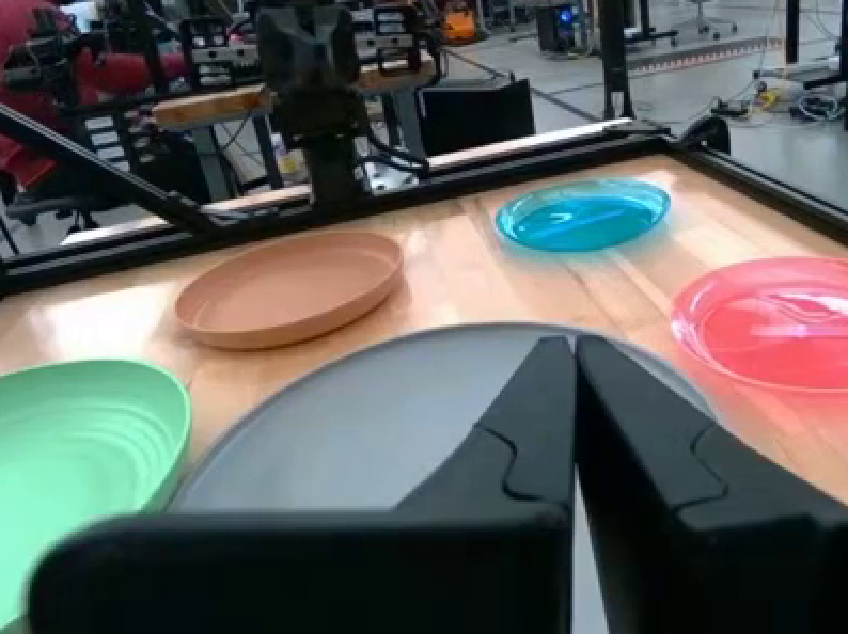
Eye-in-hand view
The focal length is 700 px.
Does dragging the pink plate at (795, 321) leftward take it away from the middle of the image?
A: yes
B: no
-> B
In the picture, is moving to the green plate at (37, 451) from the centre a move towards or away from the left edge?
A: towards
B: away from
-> A
